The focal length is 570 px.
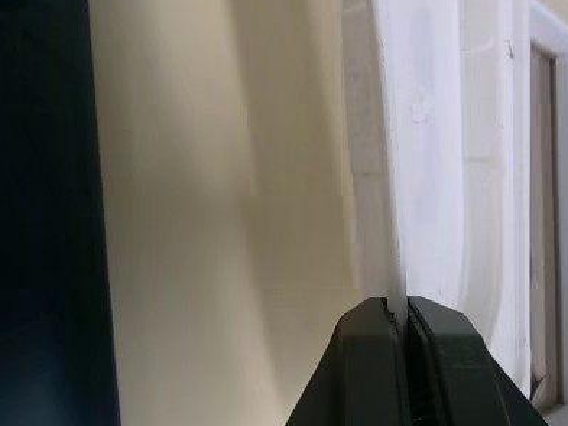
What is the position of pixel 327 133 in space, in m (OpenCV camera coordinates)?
(0.012, -0.021, 0.151)

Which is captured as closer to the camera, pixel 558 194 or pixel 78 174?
pixel 78 174

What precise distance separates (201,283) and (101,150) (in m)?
0.03

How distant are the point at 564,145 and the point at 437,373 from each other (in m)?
0.23

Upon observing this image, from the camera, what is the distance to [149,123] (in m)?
0.12

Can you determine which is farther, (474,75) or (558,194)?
(558,194)

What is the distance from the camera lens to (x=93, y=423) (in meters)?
0.10

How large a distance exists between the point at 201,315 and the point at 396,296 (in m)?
0.05

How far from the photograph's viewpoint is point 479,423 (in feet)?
0.20

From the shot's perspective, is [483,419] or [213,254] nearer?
[483,419]

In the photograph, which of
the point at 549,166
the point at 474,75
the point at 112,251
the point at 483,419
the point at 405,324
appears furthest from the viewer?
the point at 549,166

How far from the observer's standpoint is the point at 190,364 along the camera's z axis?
0.12 m

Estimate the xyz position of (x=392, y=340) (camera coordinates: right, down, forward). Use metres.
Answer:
(0.014, 0.017, 0.074)

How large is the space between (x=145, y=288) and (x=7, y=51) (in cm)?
4.6

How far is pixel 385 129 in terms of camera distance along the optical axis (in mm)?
98

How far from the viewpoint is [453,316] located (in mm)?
82

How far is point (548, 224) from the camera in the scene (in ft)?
0.85

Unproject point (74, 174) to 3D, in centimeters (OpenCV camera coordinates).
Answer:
(-3.6, -0.6, 10.2)

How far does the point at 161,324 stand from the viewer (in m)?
0.11

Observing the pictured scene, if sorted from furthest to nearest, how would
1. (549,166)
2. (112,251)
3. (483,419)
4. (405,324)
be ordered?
(549,166) > (112,251) > (405,324) > (483,419)

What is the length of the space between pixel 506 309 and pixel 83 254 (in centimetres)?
11.7

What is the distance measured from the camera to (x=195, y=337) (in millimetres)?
120

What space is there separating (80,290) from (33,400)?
1.9cm
